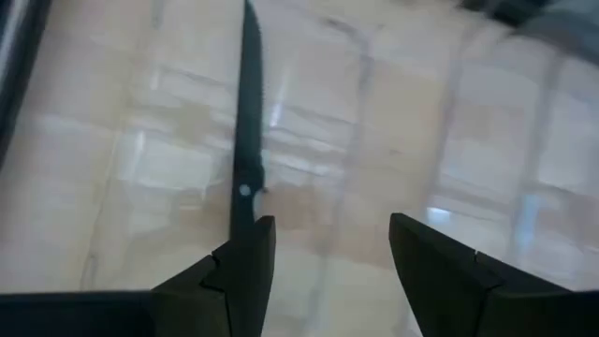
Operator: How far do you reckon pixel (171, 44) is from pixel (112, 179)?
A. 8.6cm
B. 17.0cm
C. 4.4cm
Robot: A.
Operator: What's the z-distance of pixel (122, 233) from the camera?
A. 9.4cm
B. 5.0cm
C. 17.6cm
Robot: C.
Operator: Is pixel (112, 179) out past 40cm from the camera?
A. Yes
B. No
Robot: B.
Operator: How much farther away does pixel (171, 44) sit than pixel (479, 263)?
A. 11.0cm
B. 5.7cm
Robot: A.
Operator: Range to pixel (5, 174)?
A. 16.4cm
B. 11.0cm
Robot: A.
